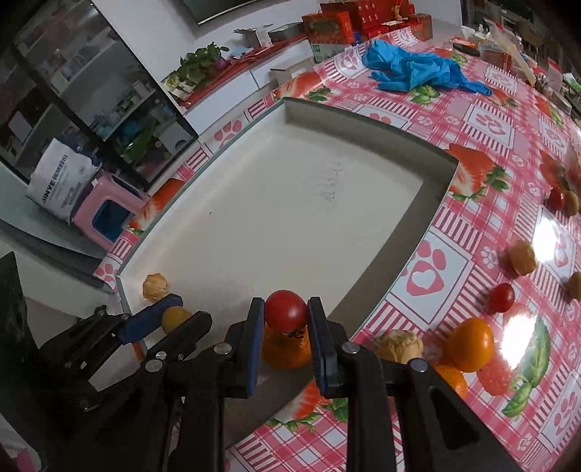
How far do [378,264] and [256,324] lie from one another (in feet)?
0.35

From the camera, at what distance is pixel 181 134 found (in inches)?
48.70

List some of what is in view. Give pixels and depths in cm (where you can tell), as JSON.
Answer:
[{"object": "blue glove", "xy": [412, 73], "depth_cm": 22.8}, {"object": "bench", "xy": [475, 150]}, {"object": "orange", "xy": [285, 349], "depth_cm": 12.1}, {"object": "red tomato", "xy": [285, 310], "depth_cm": 10.7}]

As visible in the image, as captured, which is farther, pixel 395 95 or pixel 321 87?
pixel 321 87

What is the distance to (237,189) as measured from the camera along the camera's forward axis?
23.8 centimetres

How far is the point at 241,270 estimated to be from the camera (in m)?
0.19

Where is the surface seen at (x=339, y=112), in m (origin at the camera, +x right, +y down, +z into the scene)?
(0.051, -0.127, 0.207)

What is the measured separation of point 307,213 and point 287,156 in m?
0.08

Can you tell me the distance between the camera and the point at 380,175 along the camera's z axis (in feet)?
0.63

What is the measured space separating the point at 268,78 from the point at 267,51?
220 millimetres

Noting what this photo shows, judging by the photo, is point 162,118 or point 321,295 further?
point 162,118

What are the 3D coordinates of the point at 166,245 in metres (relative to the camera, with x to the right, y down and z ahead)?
(-0.139, 0.010, 0.231)

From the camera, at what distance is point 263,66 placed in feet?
4.16

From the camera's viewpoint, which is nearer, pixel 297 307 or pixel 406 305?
pixel 297 307

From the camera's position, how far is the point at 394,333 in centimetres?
12.3

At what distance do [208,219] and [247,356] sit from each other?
0.18 meters

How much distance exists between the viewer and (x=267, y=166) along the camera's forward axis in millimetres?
240

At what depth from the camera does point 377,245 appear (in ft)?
0.55
